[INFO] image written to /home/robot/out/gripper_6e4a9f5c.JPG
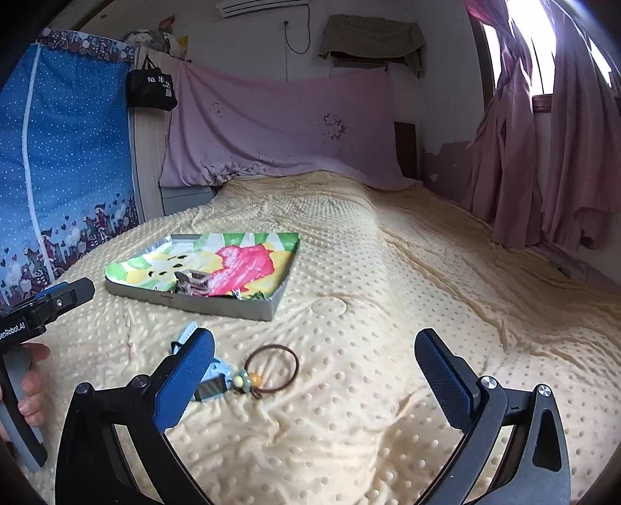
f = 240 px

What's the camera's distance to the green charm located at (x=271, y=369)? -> about 23.3 cm
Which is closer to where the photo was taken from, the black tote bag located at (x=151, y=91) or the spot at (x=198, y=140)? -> the black tote bag located at (x=151, y=91)
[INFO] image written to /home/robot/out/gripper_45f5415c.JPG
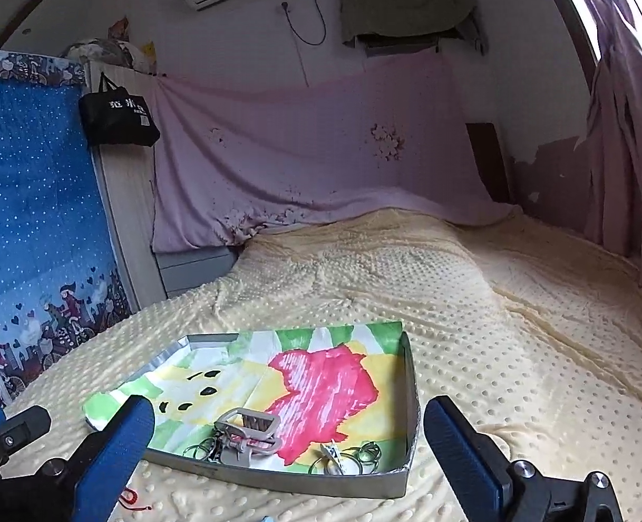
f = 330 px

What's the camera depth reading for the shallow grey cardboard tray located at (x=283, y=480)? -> about 20.0 cm
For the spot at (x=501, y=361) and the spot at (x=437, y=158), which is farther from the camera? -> the spot at (x=437, y=158)
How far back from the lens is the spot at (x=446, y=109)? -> about 153.7 cm
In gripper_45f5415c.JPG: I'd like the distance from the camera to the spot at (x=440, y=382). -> about 32.9 cm
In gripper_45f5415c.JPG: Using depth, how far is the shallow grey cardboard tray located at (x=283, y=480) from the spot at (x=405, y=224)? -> about 109.9 cm
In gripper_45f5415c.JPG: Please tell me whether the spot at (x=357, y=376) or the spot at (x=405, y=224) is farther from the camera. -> the spot at (x=405, y=224)
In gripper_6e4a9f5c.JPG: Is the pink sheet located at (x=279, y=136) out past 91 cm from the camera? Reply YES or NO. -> YES
